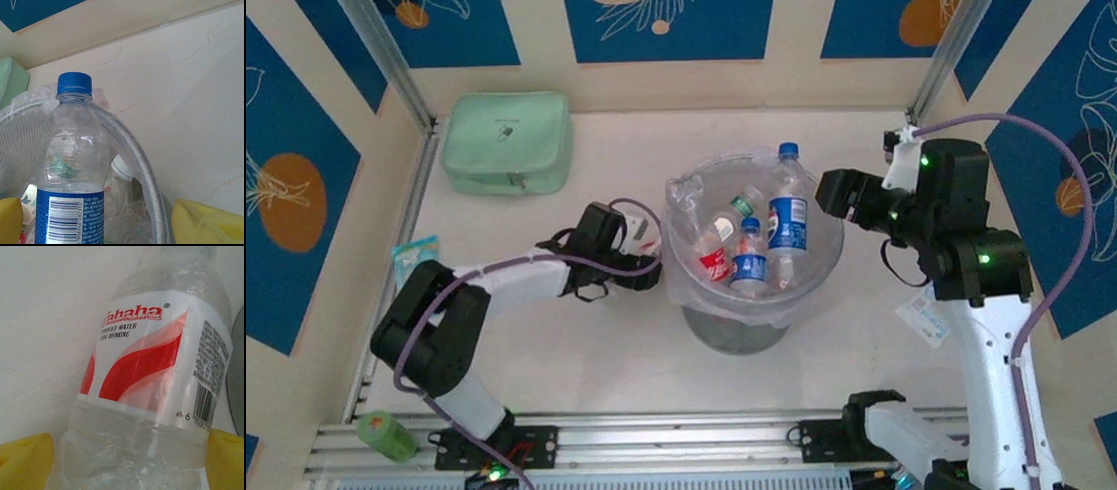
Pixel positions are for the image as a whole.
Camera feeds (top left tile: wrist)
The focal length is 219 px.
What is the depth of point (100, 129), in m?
0.182
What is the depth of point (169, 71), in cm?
50.3
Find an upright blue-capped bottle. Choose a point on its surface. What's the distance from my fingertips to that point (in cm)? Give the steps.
Where the fingertips would meet: pixel (97, 208), depth ≈ 9.4 cm
Upright blue-capped bottle: pixel (73, 181), depth ≈ 16.0 cm
Forward = object depth - fingertip depth = 16.0 - 9.4 = 6.6 cm
Right of the fingertips ≈ -1.7 cm
Down from the fingertips ≈ 0.3 cm
Straight-line distance = √(forward² + right² + down²) = √(6.6² + (-1.7)² + 0.3²) = 6.8 cm
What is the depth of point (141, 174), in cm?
15.4
